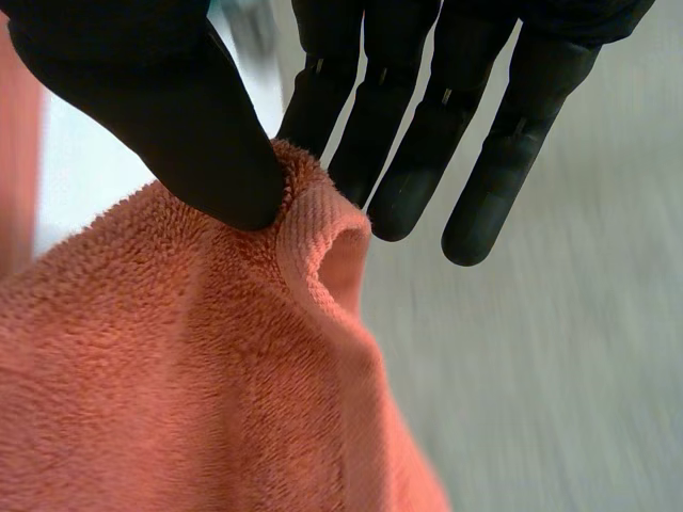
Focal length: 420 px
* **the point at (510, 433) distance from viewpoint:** 506 millimetres
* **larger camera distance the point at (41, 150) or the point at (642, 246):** The point at (642, 246)
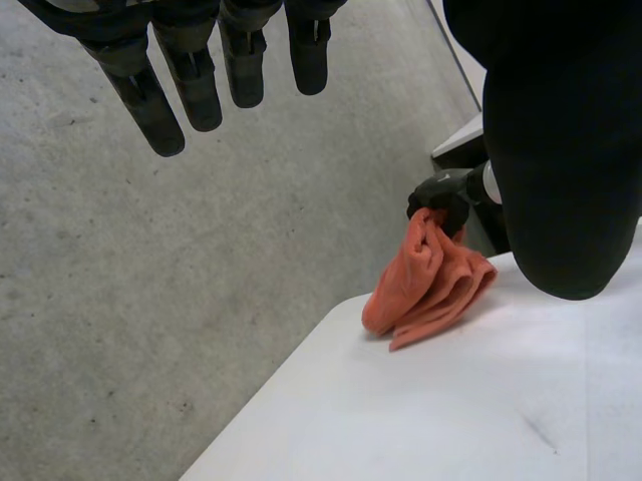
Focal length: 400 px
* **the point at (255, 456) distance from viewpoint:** 537 millimetres
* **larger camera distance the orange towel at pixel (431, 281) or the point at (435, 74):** The point at (435, 74)
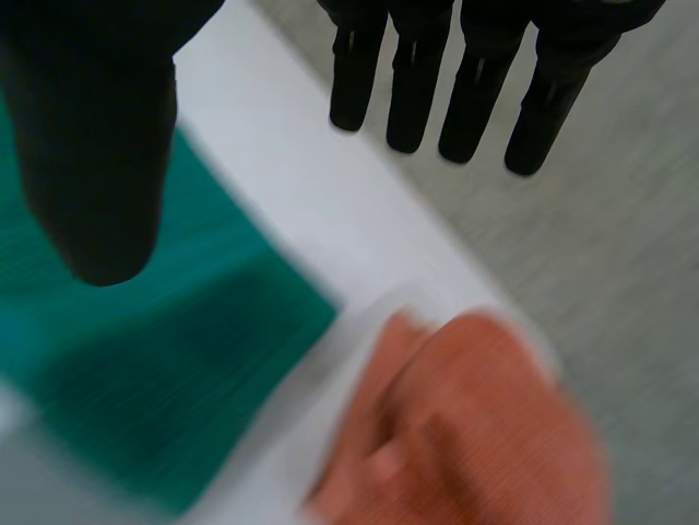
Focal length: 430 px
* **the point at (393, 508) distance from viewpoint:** 217 millimetres
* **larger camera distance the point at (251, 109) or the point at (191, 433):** The point at (251, 109)
